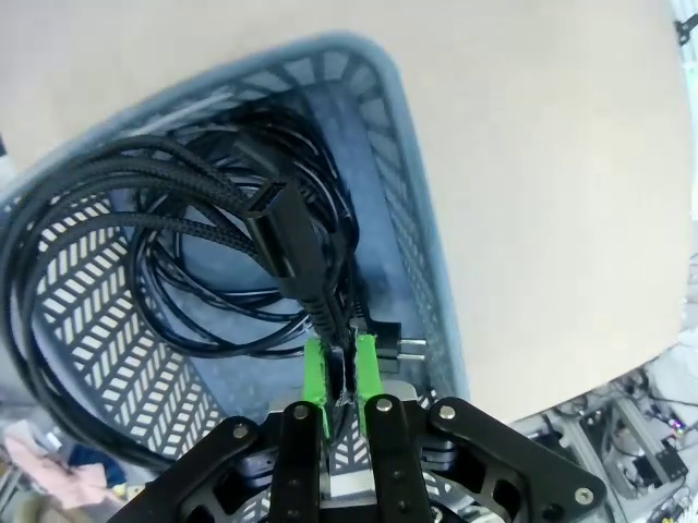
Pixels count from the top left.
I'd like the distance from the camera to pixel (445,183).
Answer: 27.9 centimeters
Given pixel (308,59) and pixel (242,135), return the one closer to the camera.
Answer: pixel (308,59)
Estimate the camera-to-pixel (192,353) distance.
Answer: 28.4 centimeters
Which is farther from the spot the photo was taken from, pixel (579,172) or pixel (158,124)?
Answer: pixel (579,172)
